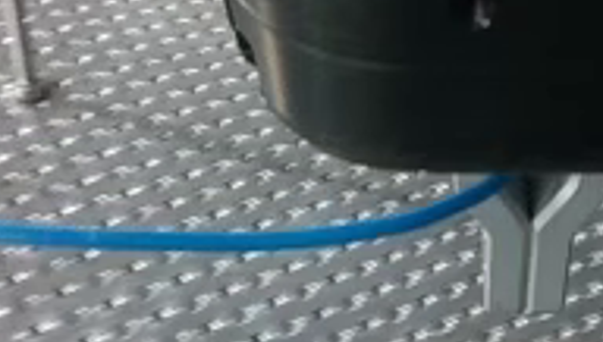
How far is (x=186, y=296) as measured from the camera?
0.40 metres

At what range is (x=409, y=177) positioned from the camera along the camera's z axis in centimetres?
46.0

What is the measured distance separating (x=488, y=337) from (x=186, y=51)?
0.23 meters

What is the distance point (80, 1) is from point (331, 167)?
18.2 centimetres

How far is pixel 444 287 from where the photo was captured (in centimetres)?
40.9

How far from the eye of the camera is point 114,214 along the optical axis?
43.3 cm

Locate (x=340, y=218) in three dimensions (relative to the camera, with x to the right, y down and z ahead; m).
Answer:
(0.018, 0.021, 0.437)

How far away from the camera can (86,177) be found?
450mm

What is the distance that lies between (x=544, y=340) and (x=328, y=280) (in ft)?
0.32

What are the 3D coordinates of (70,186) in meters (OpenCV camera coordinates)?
(-0.100, 0.008, 0.444)

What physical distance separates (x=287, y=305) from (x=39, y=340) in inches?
3.73

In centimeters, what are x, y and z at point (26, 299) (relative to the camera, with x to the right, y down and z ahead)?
(-10.7, 5.1, 39.7)

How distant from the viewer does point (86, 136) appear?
0.47 m

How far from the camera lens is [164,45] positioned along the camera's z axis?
52.6 centimetres

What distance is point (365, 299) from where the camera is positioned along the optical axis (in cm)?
40.3

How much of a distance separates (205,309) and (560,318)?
5.89 inches

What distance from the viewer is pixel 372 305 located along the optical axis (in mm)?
400
